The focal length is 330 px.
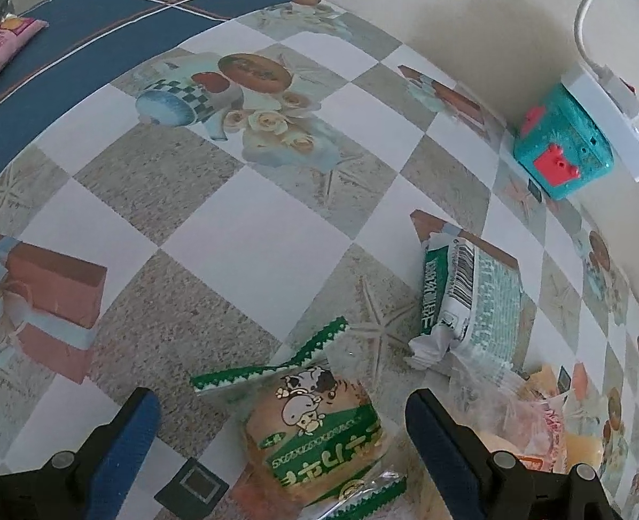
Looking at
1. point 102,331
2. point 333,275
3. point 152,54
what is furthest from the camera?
point 152,54

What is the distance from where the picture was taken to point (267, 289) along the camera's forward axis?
0.450ft

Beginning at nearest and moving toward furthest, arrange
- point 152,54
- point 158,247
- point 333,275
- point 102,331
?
1. point 102,331
2. point 158,247
3. point 333,275
4. point 152,54

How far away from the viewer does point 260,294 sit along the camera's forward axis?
0.444ft

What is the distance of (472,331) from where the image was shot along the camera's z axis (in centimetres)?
13.1

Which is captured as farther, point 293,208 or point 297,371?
point 293,208

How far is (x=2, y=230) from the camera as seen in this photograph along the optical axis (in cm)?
10.4

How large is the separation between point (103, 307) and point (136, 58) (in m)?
0.18

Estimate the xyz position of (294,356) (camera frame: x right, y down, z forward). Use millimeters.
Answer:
(-9, 37, 124)

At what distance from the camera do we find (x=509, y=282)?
0.15 meters

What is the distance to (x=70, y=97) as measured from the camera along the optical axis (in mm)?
146

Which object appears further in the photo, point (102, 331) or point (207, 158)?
point (207, 158)

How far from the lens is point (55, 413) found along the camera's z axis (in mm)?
87

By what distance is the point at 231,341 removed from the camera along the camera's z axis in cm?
12.4

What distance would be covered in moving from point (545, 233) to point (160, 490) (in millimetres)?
315

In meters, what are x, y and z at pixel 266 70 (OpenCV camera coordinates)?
(-0.032, -0.132, 0.198)

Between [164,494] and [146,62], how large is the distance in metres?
0.25

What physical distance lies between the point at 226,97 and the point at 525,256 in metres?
0.23

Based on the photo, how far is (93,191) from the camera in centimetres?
12.8

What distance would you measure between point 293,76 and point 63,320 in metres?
0.20

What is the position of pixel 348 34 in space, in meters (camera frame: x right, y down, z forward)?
(0.034, -0.216, 0.259)

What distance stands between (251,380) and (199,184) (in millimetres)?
94

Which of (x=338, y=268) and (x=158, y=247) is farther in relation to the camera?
(x=338, y=268)
